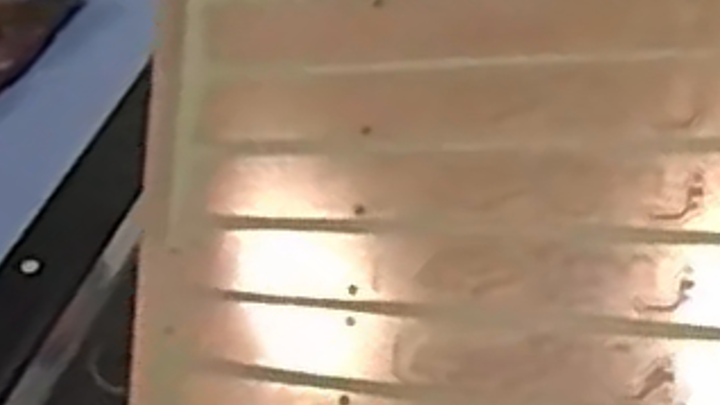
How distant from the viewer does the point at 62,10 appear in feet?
2.69

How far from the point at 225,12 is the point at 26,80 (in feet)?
1.52

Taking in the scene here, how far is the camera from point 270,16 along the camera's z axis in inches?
12.66

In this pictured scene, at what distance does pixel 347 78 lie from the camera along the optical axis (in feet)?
1.00

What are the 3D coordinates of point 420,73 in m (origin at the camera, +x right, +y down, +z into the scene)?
(0.013, -0.027, 0.294)

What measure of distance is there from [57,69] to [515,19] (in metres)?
0.53

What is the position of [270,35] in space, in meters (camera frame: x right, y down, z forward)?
(-0.020, -0.037, 0.320)

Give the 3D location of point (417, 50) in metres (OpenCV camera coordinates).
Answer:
(0.012, -0.032, 0.296)

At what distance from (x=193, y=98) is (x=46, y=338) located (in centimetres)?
31.1

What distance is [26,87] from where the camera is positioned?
0.77 m

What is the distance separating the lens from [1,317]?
0.63m

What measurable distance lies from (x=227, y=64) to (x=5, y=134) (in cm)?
43.3

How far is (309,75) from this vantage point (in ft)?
1.02

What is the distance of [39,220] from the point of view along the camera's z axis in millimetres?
675

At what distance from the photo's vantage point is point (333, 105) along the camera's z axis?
30.5 centimetres

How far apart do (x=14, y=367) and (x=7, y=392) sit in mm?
17

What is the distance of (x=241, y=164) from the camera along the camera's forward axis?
32.1cm
